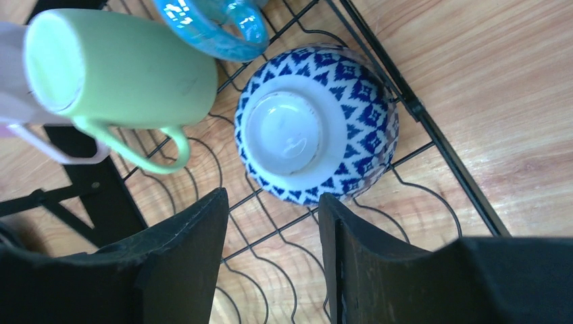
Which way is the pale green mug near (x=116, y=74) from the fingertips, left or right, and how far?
92 millimetres to the left
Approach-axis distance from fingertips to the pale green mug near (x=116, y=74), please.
64 millimetres
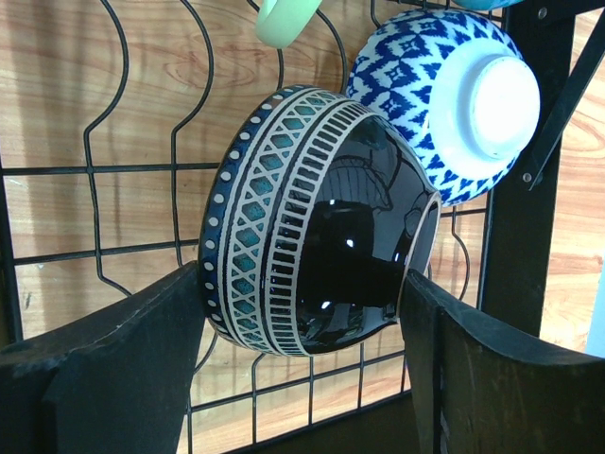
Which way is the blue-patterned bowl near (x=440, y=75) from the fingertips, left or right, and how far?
64 millimetres to the right
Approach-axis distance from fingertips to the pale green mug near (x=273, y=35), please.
79 millimetres
